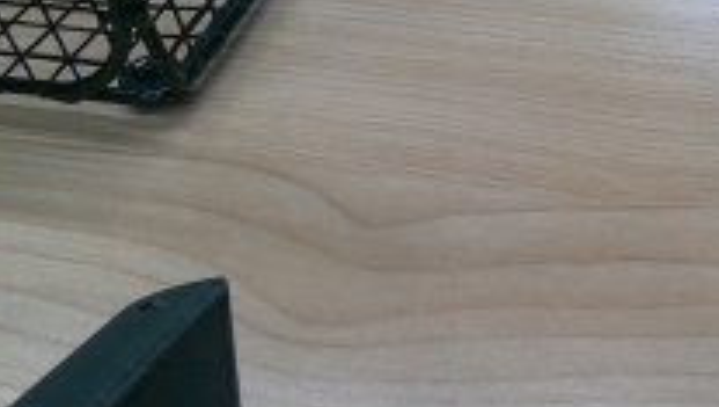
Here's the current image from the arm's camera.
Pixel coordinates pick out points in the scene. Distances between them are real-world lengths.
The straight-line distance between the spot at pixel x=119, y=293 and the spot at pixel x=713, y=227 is 5 inches.
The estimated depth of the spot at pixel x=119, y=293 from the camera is 6 inches.
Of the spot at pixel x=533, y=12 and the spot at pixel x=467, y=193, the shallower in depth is the spot at pixel x=467, y=193.
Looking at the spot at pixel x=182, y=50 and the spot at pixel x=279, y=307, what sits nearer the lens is the spot at pixel x=279, y=307.
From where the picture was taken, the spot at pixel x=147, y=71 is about 8 inches away.
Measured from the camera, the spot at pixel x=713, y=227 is 6 inches away.
